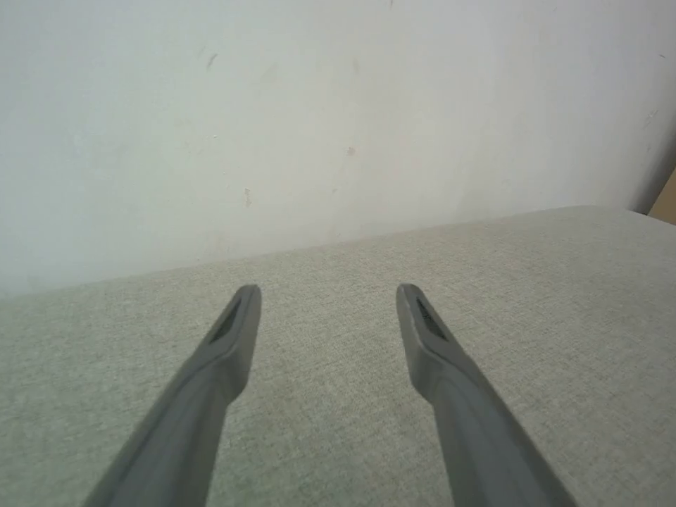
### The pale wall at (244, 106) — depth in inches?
about 12.9 inches

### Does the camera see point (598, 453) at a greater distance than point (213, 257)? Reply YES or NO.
NO

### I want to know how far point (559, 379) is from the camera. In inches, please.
about 6.6 inches

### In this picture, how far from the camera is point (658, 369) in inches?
about 7.1 inches

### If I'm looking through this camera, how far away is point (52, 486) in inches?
about 4.3 inches

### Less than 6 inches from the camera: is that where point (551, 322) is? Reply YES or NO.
NO

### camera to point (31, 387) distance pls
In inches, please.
about 5.7 inches

